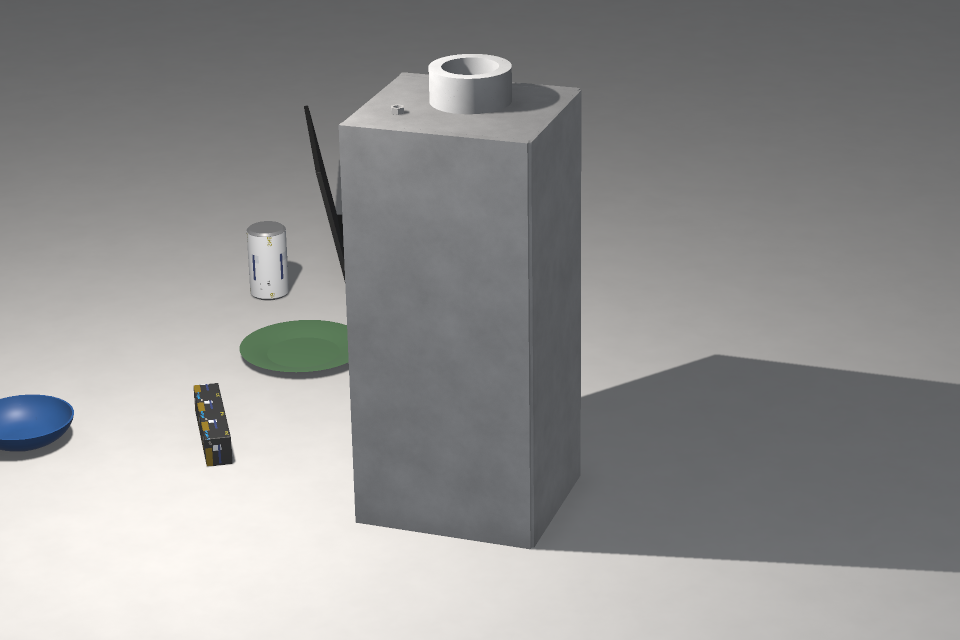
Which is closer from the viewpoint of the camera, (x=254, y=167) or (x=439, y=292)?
(x=439, y=292)

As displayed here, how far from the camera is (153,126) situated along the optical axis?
473.8 cm

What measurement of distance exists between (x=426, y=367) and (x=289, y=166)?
1.545 meters

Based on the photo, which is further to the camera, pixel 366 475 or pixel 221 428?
pixel 221 428

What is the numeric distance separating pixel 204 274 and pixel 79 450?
0.683 m

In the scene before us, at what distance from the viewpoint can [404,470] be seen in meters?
3.106

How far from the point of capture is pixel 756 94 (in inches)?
191.70

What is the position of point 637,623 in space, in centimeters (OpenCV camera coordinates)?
(20.0, 38.6, 291.0)

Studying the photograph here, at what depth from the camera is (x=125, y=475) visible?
3.306 meters

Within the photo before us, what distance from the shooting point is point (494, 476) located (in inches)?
120.57

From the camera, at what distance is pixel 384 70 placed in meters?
5.066

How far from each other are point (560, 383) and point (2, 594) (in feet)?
2.608

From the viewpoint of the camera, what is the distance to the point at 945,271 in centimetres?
395.8

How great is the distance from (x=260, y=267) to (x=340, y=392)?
0.401 m

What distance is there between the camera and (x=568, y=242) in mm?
3079

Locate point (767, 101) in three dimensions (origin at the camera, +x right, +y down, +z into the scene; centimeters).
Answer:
(60.6, -46.1, 482.5)
